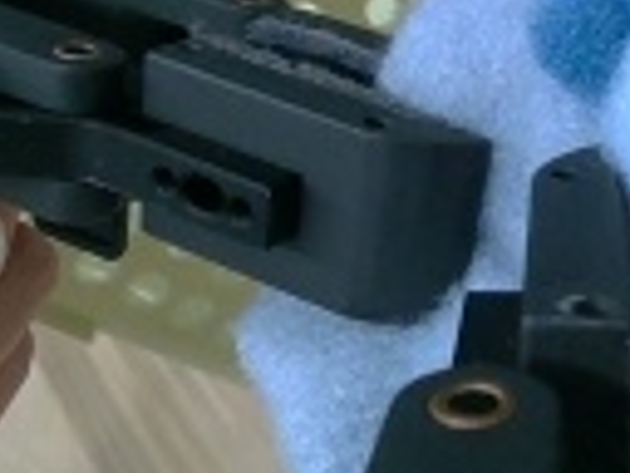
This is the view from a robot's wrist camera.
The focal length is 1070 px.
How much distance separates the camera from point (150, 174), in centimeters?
12.9 centimeters
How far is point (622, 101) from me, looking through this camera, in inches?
3.6 inches
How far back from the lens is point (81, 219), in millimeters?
144 millimeters
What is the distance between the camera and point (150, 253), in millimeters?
272 millimeters
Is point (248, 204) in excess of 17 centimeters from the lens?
No
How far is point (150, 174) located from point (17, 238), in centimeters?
7.7 centimeters
